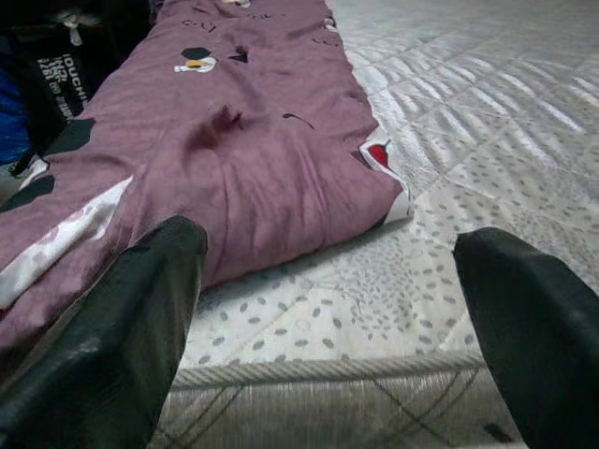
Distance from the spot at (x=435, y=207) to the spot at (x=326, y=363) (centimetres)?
19.6 centimetres

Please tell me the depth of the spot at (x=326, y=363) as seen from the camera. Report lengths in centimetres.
23.4 centimetres

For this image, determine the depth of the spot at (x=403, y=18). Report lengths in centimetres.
100.7 centimetres

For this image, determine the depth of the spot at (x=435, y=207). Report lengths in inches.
14.1 inches

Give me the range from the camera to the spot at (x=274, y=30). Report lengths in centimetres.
77.4 centimetres

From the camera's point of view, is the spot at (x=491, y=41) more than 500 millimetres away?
yes

